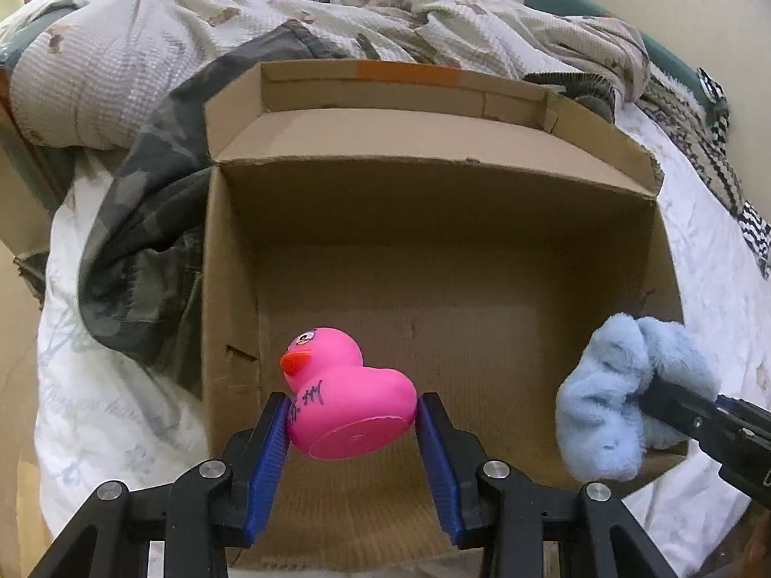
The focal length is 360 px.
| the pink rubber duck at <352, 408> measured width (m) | 0.037 |
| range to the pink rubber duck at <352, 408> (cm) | 10.1 |
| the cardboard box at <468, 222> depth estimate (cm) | 22.8 |
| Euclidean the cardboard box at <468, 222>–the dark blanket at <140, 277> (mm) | 233 |
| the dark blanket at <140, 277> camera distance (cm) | 22.3 |
